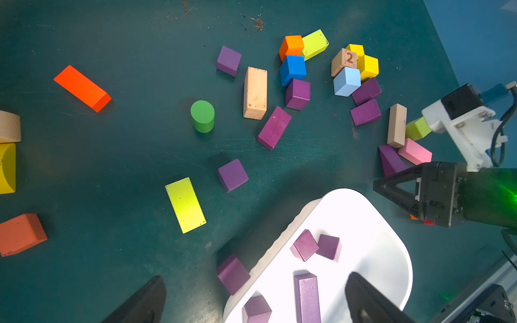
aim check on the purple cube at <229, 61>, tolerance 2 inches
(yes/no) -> No
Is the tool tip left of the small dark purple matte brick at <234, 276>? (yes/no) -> No
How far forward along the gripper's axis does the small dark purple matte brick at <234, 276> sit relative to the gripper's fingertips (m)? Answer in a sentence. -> Projected onto the approach axis, the distance from the fingertips to the small dark purple matte brick at <234, 276> comes to 0.077 meters.
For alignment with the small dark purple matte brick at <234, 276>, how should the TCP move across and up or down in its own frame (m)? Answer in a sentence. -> To line the gripper up with the small dark purple matte brick at <234, 276> in its own frame, it should move 0.024 meters left and 0.108 meters down.
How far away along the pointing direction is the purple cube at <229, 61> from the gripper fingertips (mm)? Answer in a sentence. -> Projected onto the approach axis, the distance from the fingertips to the purple cube at <229, 61> comes to 241 millimeters.
